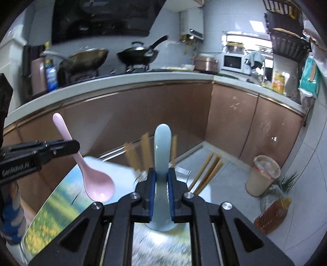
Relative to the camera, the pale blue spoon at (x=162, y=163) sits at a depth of 4.4 in.
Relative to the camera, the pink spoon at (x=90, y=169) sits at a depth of 6.5 in.
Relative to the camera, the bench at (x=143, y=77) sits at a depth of 22.6 in.
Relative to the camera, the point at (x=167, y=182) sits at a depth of 4.7 in.
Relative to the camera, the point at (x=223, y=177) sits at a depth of 39.4 in.
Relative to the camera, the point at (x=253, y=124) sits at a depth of 33.4 in.
